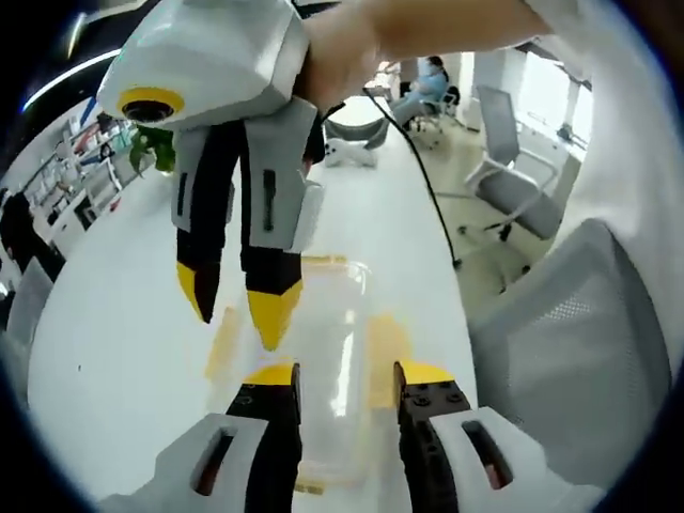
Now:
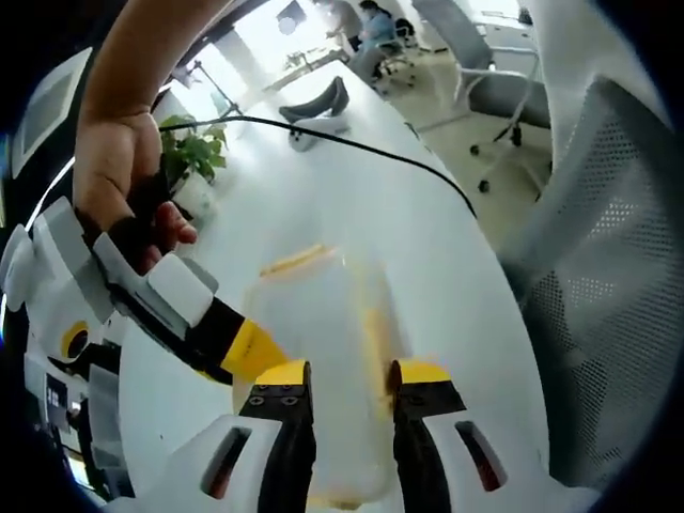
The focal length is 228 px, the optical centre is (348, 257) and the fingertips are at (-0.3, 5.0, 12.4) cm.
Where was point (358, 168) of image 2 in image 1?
[375, 202]
